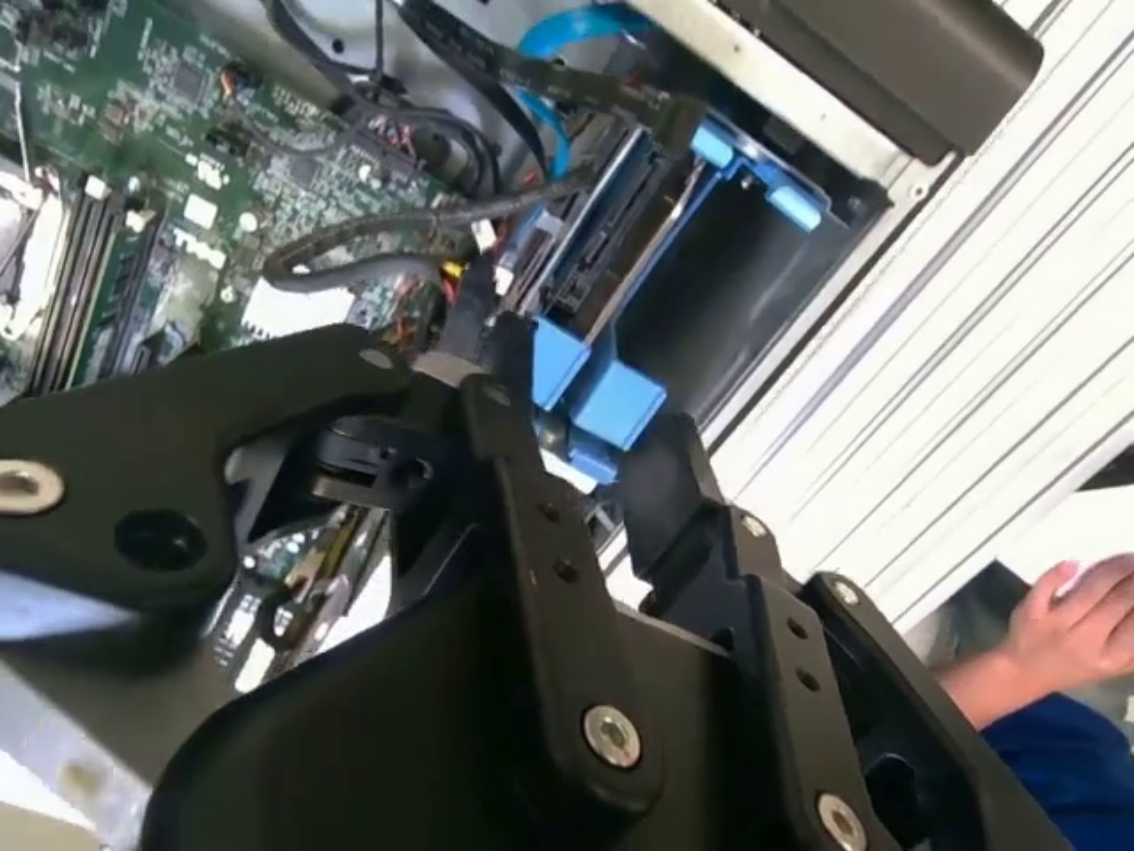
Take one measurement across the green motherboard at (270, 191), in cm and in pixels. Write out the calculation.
Actual size ≈ 18.4 cm
Edge pixels: (61, 195), (446, 189)
Size in the image = √((446 - 61)² + (195 - 189)²) = 385 px
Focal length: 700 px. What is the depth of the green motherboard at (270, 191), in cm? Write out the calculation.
Distance = focal length × actual size / size in the image = 700 × 18.4 / 385 = 33.5 cm
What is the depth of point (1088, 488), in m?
0.460
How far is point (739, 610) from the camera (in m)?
0.100
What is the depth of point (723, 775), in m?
0.076
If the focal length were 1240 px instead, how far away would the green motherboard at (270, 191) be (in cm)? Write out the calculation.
Distance = focal length × actual size / size in the image = 1240 × 18.4 / 385 = 59.3 cm
